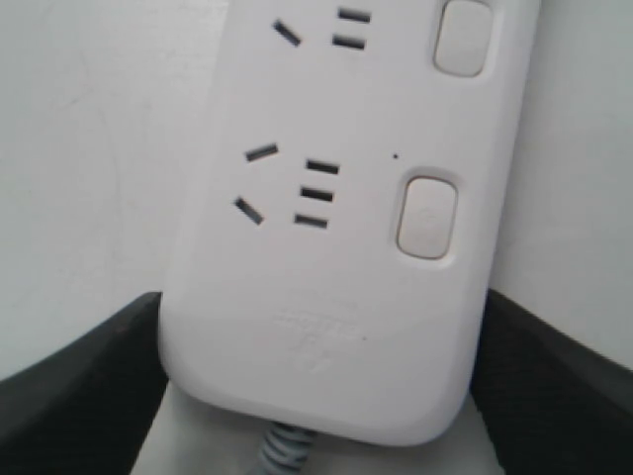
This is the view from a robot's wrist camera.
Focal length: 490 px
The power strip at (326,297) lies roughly 1.7 centimetres from the fingertips.
